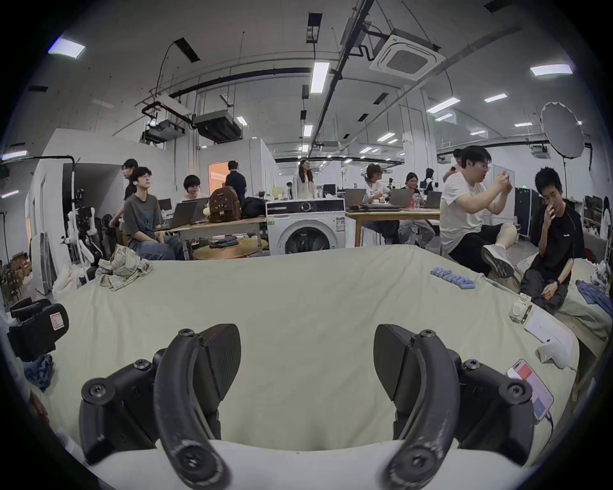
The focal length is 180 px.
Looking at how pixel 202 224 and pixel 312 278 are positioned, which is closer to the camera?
pixel 312 278

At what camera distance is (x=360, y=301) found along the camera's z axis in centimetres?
47.8

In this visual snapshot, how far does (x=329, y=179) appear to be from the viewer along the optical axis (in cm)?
748.7

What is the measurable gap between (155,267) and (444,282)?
4.534 ft

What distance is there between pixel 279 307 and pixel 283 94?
7447 mm

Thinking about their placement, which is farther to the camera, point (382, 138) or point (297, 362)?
point (382, 138)

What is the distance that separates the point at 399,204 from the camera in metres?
1.68

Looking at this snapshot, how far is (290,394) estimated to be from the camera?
0.736 ft

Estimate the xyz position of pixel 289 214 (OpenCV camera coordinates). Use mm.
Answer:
(-125, -221, 1299)

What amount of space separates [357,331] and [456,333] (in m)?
0.24

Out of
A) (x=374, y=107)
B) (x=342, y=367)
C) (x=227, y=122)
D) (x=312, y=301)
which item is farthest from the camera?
(x=374, y=107)

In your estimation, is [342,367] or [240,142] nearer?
[342,367]

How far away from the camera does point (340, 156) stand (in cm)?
741.7

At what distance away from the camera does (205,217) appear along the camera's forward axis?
1.51 m

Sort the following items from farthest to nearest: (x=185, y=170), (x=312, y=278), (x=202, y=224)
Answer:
(x=185, y=170) → (x=202, y=224) → (x=312, y=278)

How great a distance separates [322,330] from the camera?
0.38m

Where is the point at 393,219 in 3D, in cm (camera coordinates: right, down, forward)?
(69.4, -21.0, 133.6)

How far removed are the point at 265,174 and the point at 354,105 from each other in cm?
492.4

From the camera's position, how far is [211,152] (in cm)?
525.3

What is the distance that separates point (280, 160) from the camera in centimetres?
723.7

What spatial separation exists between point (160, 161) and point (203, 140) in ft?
5.92

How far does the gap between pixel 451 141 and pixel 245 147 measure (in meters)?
8.08

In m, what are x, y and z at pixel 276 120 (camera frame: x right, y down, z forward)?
(-1.250, -5.160, 6.269)
